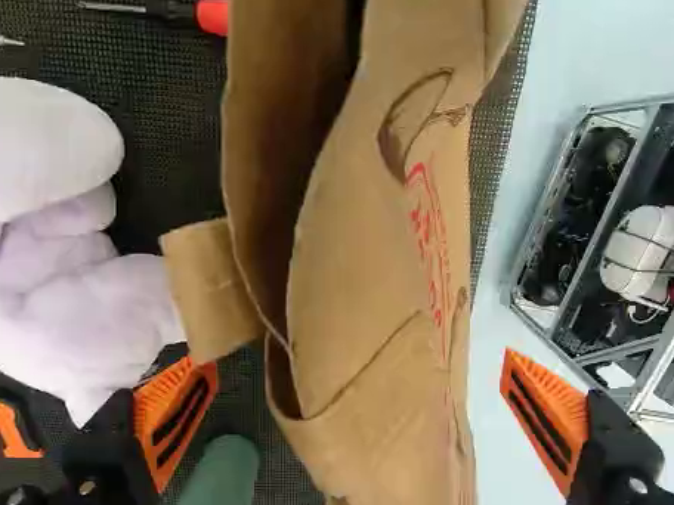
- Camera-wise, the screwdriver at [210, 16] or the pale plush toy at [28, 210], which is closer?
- the pale plush toy
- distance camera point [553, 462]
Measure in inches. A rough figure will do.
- 5 in
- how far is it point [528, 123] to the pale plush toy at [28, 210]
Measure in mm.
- 1048 mm
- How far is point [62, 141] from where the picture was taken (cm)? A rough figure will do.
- 25 cm
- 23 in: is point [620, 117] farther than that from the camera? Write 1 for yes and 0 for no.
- 1
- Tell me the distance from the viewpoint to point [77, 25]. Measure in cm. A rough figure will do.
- 32 cm
